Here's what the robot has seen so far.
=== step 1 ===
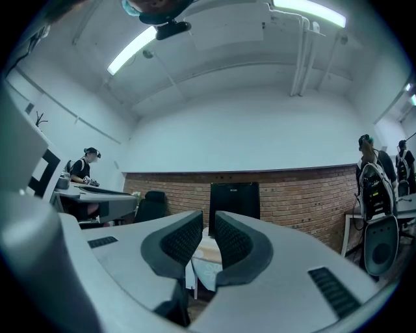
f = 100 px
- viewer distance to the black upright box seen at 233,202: 75.6 centimeters
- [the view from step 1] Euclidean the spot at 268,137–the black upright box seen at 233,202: 101.0 centimeters
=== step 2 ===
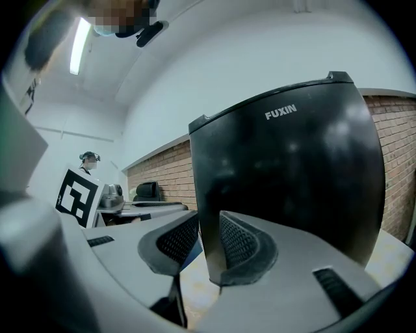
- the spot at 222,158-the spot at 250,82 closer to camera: the spot at 222,158
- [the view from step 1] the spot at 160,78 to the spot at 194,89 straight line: 80.0 centimeters
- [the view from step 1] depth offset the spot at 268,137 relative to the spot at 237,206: 46.1 centimeters
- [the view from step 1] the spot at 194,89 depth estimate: 181.4 centimeters
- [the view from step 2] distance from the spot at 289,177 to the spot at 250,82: 67.6 centimeters
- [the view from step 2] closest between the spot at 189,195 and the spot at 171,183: the spot at 189,195
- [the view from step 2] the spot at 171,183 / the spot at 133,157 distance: 95.2 centimeters
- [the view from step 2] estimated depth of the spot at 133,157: 137.9 centimeters
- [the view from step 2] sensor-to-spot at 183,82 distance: 85.2 centimeters
